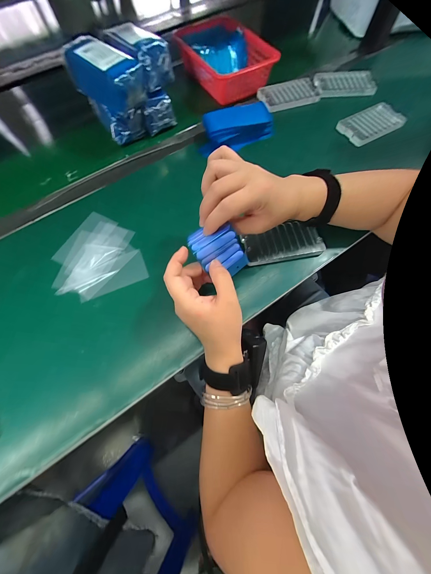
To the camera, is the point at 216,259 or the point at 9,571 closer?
the point at 216,259

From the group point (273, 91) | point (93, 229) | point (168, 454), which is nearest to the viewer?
point (93, 229)

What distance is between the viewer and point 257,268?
0.339 metres

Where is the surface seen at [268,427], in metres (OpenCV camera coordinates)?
(0.046, 0.122, 0.189)

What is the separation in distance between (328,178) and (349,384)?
255mm

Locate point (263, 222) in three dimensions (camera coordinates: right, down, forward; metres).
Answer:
(0.057, -0.077, 0.259)

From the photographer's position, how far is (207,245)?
0.256m

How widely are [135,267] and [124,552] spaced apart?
0.504 metres

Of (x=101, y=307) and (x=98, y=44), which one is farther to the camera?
(x=98, y=44)

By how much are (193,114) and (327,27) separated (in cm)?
63.3

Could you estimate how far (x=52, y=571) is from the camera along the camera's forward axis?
13.49 inches

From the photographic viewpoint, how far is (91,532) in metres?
0.405

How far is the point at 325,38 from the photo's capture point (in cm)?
67.1

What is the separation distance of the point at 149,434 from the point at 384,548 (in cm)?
95.8

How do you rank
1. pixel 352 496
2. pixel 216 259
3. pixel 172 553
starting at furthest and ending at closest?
pixel 172 553
pixel 216 259
pixel 352 496

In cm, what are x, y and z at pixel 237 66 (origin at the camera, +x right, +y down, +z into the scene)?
(5.9, -59.4, 58.7)

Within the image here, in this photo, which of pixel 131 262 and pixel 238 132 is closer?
pixel 131 262

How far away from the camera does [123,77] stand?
35.1cm

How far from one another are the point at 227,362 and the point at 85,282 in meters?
0.244

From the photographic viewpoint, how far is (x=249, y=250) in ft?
1.107

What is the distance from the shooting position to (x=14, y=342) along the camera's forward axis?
304 mm

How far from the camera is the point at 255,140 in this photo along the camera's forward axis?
44.7 cm

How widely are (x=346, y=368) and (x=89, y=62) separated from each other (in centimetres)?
56.6
